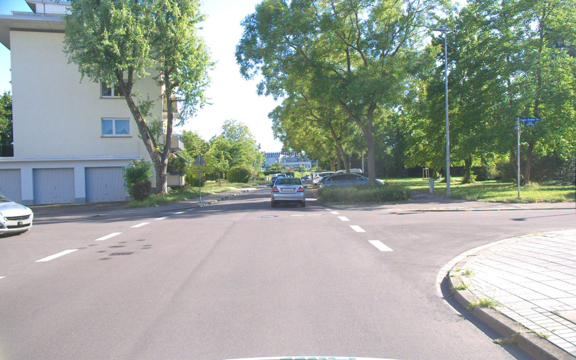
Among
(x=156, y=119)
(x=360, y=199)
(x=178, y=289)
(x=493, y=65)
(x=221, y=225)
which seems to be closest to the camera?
(x=178, y=289)

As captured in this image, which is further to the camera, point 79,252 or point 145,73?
point 145,73

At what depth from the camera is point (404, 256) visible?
362 inches

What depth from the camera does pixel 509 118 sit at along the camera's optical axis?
28577 mm

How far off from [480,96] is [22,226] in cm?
2607

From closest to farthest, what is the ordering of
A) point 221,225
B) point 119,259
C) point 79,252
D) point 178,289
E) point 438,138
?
point 178,289 < point 119,259 < point 79,252 < point 221,225 < point 438,138

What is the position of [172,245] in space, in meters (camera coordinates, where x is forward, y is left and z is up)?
(11.11, 2.77, -1.50)

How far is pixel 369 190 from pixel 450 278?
18490 millimetres

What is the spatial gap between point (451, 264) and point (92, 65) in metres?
26.8

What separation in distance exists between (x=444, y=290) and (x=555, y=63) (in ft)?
83.4

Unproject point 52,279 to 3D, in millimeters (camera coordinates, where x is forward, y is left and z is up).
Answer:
(7742, 3846, -1561)

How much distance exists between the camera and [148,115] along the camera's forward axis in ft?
121

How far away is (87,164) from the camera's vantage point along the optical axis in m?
30.2

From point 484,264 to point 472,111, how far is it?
24716mm

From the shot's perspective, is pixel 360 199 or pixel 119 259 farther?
pixel 360 199

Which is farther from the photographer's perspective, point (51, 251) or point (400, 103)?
point (400, 103)

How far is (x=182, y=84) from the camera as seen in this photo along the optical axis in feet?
117

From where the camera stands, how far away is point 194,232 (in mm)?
13832

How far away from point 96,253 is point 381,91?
60.4 feet

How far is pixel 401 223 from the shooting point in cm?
1463

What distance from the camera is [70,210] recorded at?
84.0 feet

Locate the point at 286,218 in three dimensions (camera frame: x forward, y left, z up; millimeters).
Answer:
(17349, 232, -1400)

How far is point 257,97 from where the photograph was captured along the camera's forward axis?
28288 mm
